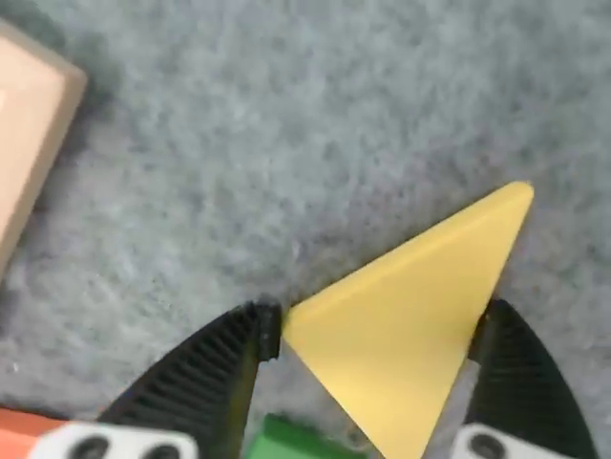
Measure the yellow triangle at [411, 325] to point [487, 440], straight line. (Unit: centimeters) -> 4.2cm
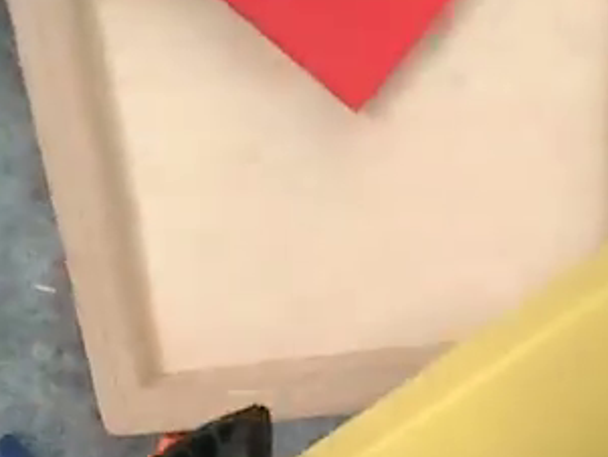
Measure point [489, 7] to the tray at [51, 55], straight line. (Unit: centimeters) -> 8.1cm
